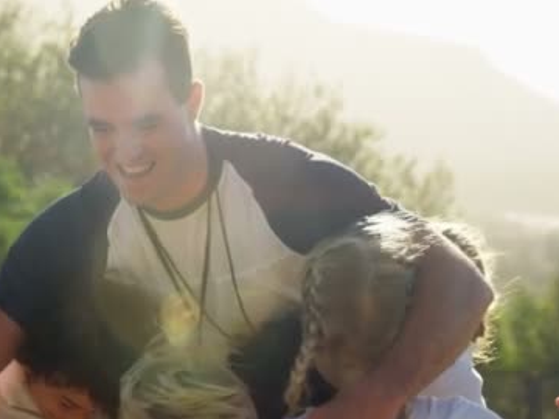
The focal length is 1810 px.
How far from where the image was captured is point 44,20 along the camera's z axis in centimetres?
4412

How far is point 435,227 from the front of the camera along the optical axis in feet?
11.8

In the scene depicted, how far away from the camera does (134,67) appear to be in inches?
142

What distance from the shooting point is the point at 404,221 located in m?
3.42

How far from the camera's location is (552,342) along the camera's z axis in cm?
2797

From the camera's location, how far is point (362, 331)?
10.2ft

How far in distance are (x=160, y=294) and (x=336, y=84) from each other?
132ft

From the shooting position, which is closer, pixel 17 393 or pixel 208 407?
pixel 208 407

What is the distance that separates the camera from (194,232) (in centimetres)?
376

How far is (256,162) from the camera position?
3.80m

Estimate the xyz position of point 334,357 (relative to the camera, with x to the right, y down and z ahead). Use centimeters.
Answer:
(9, 26, 314)

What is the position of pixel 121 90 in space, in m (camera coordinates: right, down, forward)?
(-0.32, -0.24, 3.62)

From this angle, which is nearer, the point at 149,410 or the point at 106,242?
the point at 149,410

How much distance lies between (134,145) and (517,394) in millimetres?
21467

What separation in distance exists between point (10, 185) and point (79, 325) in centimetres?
1899

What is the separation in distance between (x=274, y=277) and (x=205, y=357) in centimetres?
34

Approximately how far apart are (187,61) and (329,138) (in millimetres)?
38324

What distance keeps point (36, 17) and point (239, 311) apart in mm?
41260

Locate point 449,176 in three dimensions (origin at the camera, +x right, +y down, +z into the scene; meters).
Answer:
(4.02, -0.79, 43.13)

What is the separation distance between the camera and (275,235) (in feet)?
12.2
